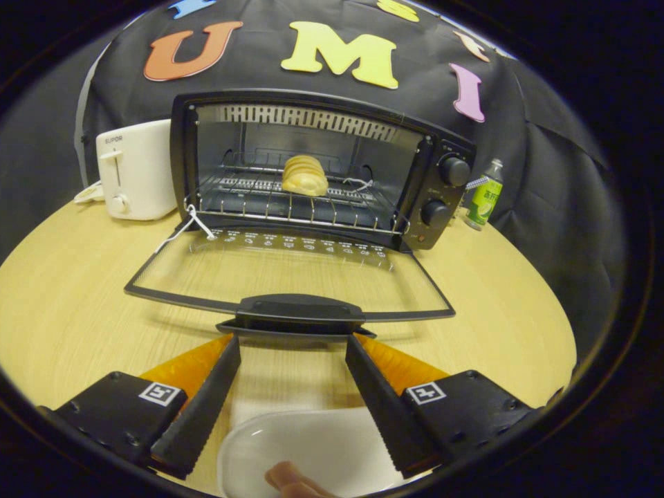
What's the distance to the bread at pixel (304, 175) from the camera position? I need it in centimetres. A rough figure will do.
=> roughly 21 cm
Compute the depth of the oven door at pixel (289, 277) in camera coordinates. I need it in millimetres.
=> roughly 216 mm
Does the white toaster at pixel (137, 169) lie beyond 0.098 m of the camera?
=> yep
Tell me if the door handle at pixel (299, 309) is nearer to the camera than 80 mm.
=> nope
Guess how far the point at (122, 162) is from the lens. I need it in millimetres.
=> roughly 163 mm
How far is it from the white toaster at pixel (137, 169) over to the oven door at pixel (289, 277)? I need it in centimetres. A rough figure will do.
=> roughly 24 cm
